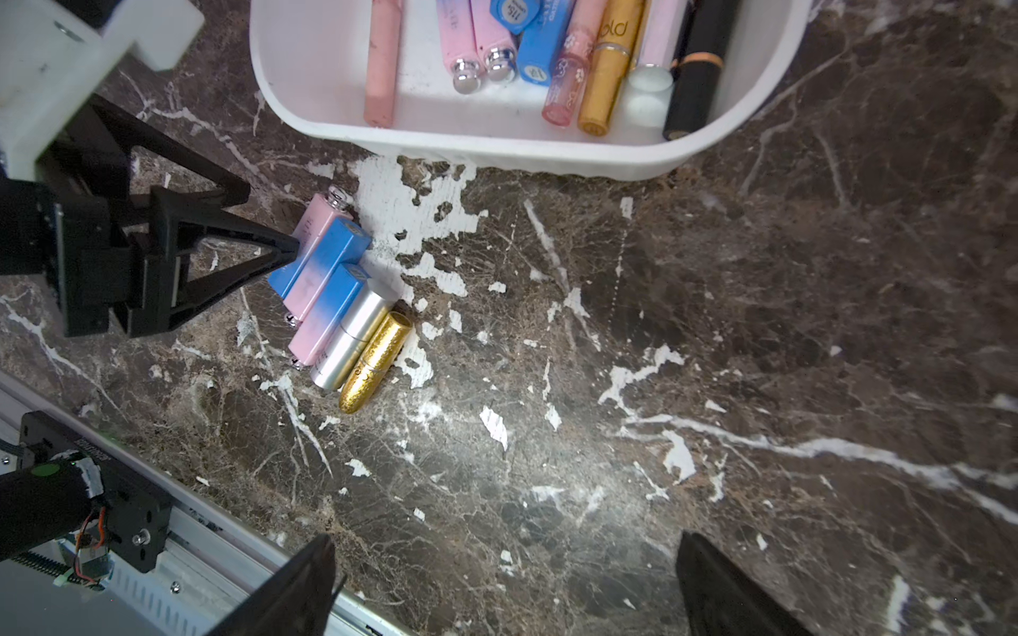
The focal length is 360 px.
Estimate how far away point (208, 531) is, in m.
0.30
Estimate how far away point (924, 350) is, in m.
0.17
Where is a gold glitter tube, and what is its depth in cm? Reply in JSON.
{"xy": [379, 354], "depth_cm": 22.8}
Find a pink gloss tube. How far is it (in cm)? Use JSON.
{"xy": [578, 47], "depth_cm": 18.5}
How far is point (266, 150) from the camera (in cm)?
26.6
